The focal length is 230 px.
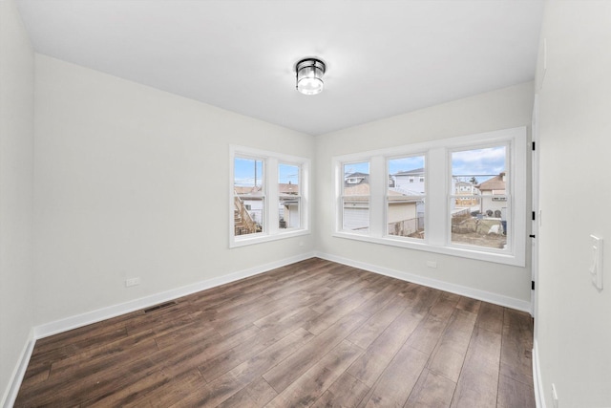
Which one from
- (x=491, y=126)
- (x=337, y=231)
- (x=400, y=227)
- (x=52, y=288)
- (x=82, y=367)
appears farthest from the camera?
(x=337, y=231)

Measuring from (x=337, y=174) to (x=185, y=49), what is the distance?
3.26 metres

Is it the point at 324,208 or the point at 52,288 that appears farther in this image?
the point at 324,208

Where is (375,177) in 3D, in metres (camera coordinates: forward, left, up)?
(4.16, -1.28, 0.49)

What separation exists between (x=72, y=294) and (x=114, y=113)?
200 cm

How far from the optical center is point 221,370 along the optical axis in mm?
1821

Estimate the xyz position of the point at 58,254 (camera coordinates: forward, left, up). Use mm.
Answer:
(2305, 2485, -509)

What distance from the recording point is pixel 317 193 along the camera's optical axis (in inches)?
200

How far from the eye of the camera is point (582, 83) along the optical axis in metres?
0.78

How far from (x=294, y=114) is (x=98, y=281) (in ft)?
11.1

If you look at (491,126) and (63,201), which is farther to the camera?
(491,126)

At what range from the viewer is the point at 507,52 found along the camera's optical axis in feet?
7.13

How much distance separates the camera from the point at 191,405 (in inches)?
59.7

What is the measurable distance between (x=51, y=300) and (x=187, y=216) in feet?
4.90

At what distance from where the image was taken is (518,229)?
110 inches

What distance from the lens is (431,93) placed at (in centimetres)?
300

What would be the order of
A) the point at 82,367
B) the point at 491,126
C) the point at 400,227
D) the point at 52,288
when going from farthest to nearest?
1. the point at 400,227
2. the point at 491,126
3. the point at 52,288
4. the point at 82,367

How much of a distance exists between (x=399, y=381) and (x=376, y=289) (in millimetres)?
1699

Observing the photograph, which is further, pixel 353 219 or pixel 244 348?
pixel 353 219

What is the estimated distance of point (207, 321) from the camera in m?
2.52

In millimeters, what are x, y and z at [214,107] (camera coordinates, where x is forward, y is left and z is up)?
(3428, 1365, 1444)

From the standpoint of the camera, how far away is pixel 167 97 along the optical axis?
2.98m

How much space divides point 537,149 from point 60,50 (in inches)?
174
